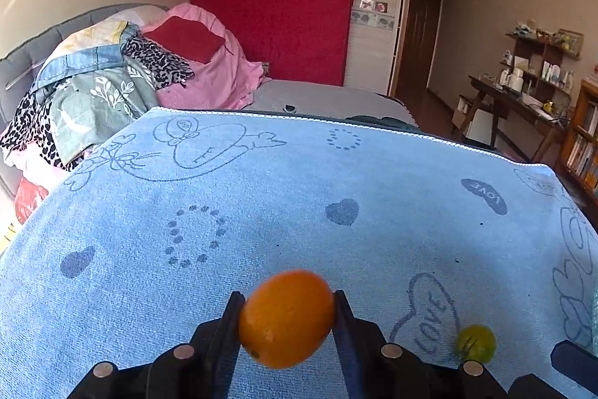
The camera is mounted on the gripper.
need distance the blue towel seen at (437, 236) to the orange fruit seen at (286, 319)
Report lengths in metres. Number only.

0.198

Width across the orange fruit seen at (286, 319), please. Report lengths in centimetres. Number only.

3.4

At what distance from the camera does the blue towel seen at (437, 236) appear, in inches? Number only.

9.2

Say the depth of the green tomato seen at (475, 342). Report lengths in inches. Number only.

5.3

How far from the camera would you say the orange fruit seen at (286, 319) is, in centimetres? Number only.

9.7

